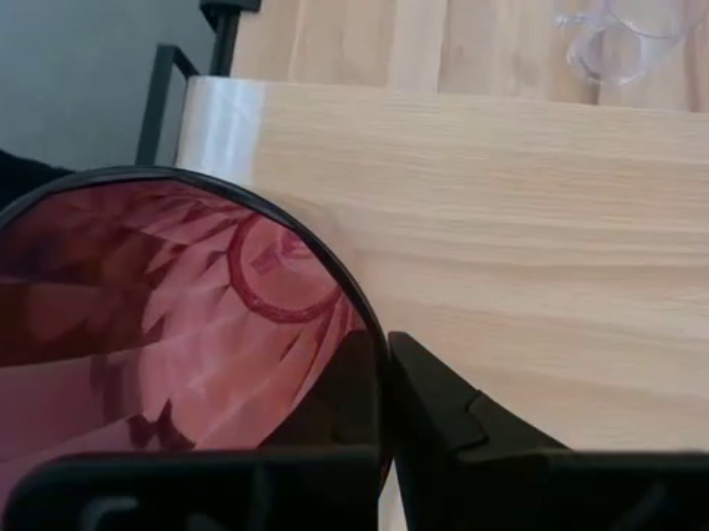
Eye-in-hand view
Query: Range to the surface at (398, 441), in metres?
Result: 0.090 m, roughly.
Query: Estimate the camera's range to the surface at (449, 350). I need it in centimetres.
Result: About 25.7 cm from the camera.
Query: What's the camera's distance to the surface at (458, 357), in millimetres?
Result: 256 mm from the camera.
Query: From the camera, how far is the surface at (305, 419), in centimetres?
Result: It's 6.6 cm away.
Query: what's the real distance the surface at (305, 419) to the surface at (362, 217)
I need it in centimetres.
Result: Roughly 21.2 cm.
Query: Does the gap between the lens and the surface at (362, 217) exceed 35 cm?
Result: No
